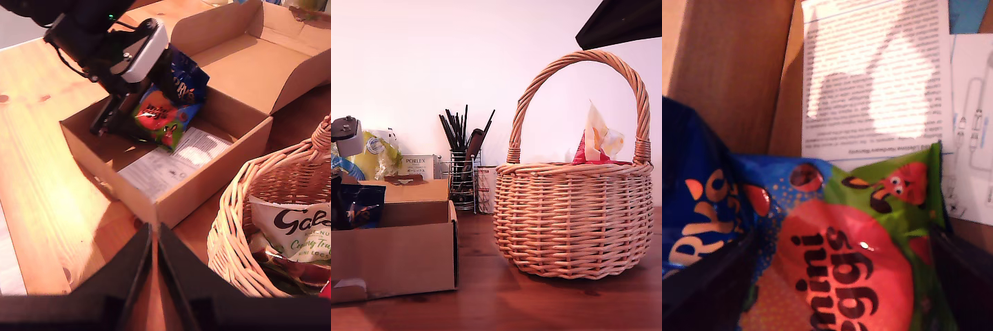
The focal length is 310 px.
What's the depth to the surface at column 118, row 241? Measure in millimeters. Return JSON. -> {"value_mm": 366}
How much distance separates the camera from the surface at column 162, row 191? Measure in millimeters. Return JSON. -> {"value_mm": 405}
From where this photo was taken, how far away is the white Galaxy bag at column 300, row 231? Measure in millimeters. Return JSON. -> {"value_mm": 305}
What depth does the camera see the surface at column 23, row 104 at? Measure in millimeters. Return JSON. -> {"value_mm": 570}
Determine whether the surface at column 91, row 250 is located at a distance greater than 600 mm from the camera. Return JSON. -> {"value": false}
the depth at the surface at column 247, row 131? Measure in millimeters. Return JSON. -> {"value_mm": 443}
